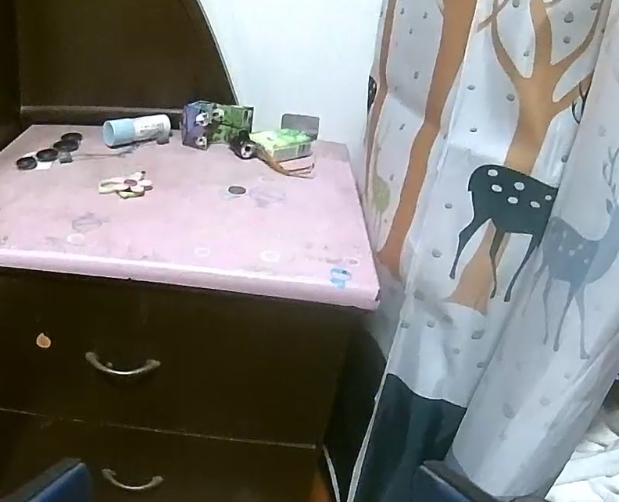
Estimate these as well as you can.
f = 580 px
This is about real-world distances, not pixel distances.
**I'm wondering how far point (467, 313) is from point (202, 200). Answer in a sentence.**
The vector from point (202, 200) to point (467, 313) has a length of 30.5 cm.

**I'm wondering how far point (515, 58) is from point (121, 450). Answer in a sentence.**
The vector from point (121, 450) to point (515, 58) has a length of 53.7 cm.

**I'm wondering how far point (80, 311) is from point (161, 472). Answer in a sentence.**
The vector from point (161, 472) to point (80, 311) has a length of 22.8 cm.

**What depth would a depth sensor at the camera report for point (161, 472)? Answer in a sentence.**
From where the picture was taken, point (161, 472) is about 60.3 cm away.

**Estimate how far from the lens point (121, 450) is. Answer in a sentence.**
The picture puts point (121, 450) at a depth of 58.5 cm.

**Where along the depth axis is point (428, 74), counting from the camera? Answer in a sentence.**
The distance from the camera to point (428, 74) is 43.9 cm.

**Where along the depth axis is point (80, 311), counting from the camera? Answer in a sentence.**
The distance from the camera to point (80, 311) is 49.5 cm.

